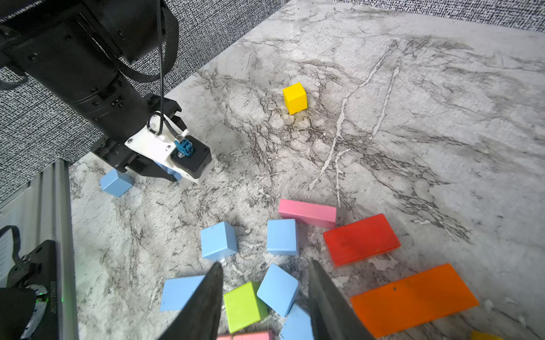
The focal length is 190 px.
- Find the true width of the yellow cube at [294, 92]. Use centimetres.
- Close to 3.5 centimetres.
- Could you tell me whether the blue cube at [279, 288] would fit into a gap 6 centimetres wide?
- Yep.
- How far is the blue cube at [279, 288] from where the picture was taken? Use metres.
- Its depth is about 0.176 metres.
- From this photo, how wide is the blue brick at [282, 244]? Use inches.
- My estimate is 1.2 inches.
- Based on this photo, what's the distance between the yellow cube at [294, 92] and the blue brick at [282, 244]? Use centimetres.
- roughly 21.8 centimetres
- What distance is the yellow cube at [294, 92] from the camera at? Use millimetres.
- The yellow cube at [294, 92] sits about 307 millimetres away.
